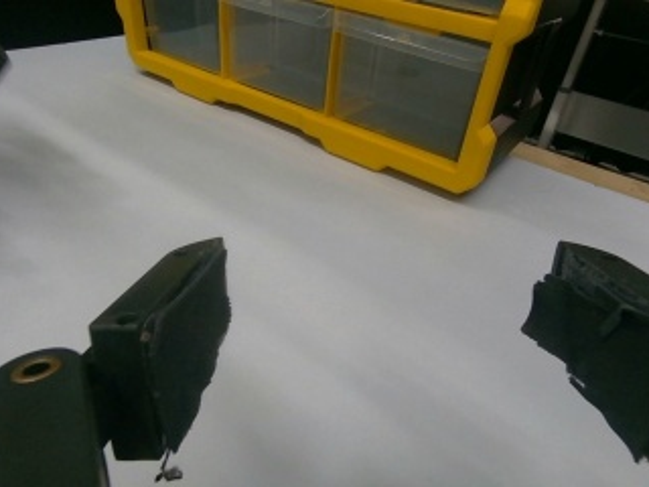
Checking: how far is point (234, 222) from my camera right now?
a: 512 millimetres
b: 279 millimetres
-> b: 279 millimetres
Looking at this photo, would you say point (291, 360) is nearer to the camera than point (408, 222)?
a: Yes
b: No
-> a: Yes
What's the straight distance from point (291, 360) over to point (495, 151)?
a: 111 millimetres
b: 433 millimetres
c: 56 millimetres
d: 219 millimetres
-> d: 219 millimetres
